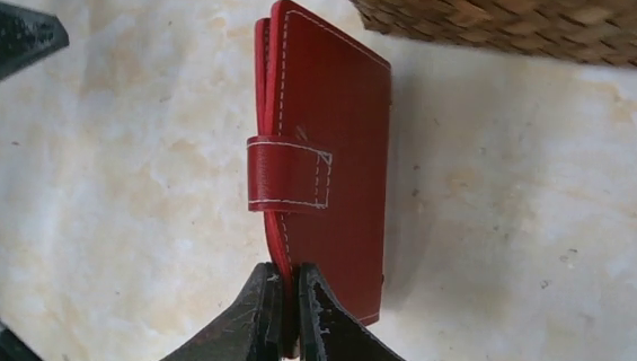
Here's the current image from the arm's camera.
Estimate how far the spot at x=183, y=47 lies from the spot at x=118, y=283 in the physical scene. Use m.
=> 0.148
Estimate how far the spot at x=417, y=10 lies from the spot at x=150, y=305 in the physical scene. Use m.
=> 0.217
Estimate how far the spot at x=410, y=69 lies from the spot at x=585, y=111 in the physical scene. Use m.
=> 0.070
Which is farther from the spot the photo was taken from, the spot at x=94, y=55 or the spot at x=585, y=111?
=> spot at x=94, y=55
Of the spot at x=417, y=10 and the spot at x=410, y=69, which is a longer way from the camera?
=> spot at x=410, y=69
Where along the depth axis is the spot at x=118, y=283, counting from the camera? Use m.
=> 0.296
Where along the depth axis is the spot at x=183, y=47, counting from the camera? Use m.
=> 0.281
